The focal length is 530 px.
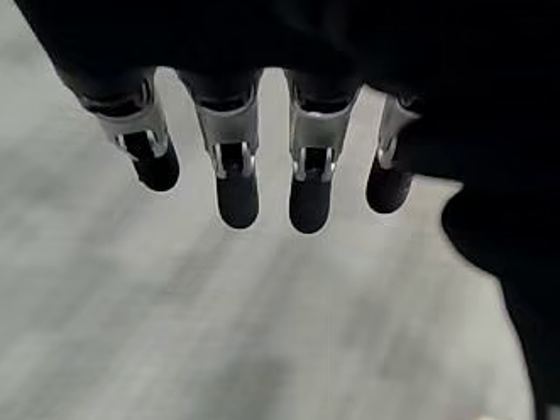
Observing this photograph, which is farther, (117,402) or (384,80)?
(117,402)

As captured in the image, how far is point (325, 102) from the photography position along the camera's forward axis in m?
0.119

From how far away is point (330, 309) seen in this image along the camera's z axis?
0.769 metres

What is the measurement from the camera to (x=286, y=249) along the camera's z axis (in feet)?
2.510

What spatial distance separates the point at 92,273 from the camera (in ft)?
2.053

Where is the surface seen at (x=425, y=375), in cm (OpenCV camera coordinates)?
(23.5, 26.5, 81.9)

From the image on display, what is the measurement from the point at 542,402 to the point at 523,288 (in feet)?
0.077

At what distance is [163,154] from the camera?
0.572 ft

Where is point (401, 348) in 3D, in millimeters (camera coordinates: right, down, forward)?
(194, 218, 813)

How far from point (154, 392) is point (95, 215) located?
8.85 inches

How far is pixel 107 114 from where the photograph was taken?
12.1cm

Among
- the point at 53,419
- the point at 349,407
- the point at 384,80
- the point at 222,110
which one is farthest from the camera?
the point at 349,407

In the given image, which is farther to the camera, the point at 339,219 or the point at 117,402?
the point at 339,219

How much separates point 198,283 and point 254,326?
0.313ft

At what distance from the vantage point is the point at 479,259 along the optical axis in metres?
0.071

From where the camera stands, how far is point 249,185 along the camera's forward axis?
198mm

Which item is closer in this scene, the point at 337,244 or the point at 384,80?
the point at 384,80

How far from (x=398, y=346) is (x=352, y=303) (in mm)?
106

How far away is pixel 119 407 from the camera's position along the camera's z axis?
1.912 ft

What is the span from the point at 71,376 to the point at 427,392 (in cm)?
53.6

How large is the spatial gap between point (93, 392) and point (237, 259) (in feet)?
0.820

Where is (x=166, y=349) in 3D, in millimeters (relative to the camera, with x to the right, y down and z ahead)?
(-139, 171, 632)

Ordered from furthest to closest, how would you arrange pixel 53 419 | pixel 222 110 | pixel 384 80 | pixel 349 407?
pixel 349 407
pixel 53 419
pixel 222 110
pixel 384 80
